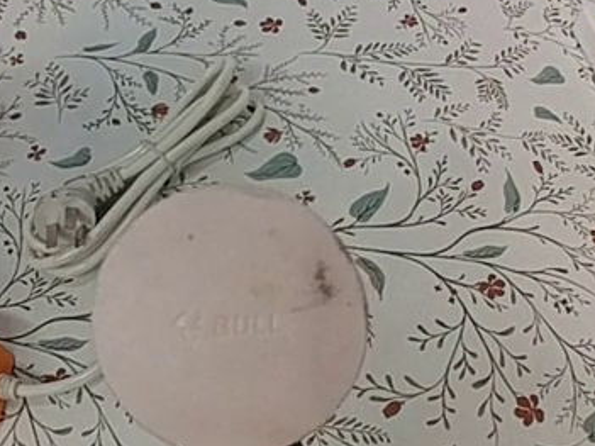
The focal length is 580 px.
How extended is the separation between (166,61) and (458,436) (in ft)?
1.009

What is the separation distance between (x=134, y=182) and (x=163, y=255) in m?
0.264

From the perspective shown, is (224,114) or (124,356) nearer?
(124,356)

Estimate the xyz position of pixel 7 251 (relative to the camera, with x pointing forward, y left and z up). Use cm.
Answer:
(31.9, 17.4, -2.0)

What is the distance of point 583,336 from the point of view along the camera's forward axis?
319 mm

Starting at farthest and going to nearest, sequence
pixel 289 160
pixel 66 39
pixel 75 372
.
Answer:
pixel 66 39 → pixel 289 160 → pixel 75 372

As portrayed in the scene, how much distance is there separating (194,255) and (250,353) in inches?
0.57

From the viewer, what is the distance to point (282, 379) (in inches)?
2.85

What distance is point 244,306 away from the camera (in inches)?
2.87

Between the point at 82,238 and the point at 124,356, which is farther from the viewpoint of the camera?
the point at 82,238

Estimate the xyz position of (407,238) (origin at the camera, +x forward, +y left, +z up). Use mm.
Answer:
(342, -66, -10)

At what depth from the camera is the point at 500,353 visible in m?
0.313

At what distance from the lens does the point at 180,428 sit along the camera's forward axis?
71 mm

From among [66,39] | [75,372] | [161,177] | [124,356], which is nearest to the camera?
[124,356]

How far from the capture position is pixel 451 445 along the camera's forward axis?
28.9 centimetres

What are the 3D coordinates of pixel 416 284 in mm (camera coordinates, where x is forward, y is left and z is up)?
(329, -68, -36)

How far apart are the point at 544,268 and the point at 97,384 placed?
0.269m

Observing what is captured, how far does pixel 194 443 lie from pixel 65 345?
0.844 feet

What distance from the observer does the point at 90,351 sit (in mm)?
298

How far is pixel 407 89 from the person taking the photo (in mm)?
393

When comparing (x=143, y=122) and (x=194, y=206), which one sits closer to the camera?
(x=194, y=206)

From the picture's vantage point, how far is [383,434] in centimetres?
29.0
